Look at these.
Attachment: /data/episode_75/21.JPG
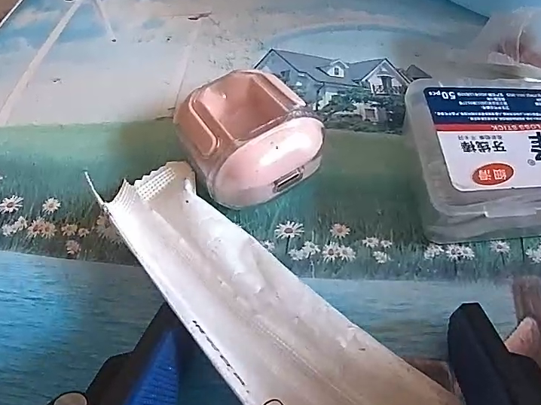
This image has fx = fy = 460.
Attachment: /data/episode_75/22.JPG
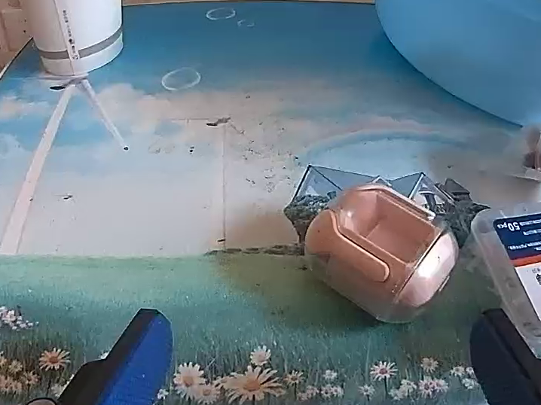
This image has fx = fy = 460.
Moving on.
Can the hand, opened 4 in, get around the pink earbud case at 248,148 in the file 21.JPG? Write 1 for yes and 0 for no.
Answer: 1
